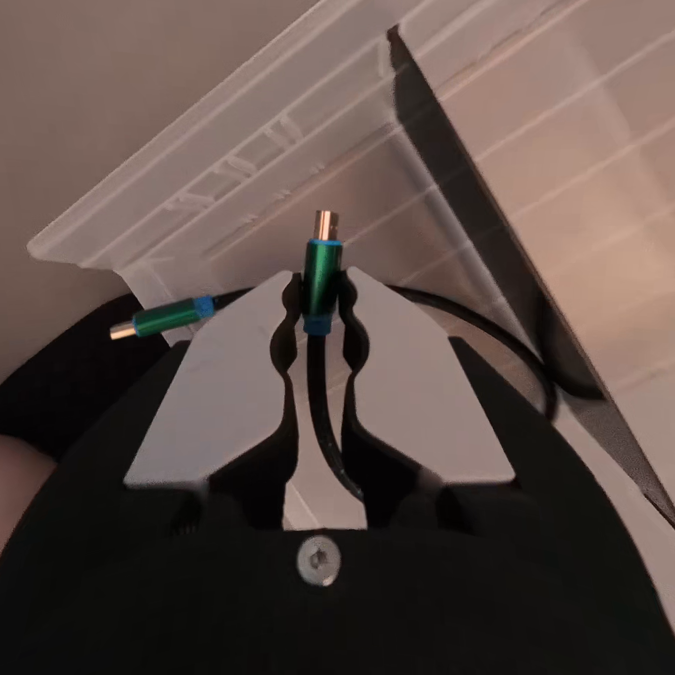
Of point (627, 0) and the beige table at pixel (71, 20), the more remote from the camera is the beige table at pixel (71, 20).
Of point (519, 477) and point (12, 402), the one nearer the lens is point (519, 477).
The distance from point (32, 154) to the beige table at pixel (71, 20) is 0.078m.
